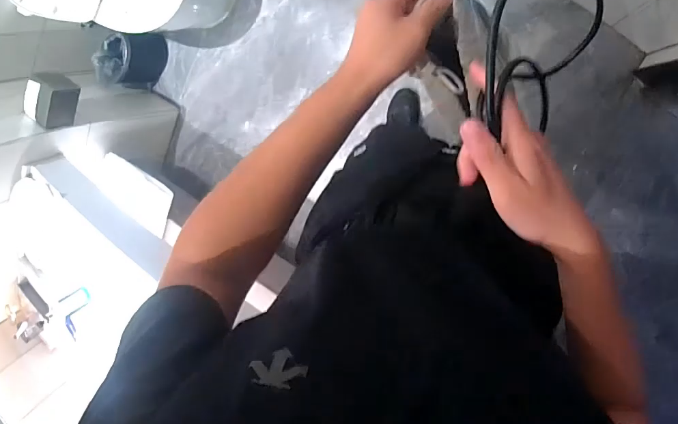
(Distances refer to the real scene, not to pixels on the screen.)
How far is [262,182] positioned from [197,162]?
5.106 feet

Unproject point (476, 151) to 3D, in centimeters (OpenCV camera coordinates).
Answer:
(9.3, -4.3, 27.4)

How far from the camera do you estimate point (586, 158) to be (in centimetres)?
119.6

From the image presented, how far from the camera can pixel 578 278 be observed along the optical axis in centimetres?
28.4

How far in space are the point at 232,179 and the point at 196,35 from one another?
5.292 ft

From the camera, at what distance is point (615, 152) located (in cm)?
116.2

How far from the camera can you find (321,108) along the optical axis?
1.123 ft

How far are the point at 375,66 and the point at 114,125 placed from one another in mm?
1828

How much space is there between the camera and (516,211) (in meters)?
0.275

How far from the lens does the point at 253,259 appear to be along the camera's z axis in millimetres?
368

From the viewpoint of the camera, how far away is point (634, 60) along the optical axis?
1.052 m

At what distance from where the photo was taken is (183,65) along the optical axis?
1728 mm

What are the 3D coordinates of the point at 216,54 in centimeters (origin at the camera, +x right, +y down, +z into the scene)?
(-54.7, -67.8, 165.5)

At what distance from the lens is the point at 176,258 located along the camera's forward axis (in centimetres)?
34.7

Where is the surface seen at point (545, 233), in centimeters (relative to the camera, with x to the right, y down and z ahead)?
(14.6, 1.3, 27.3)
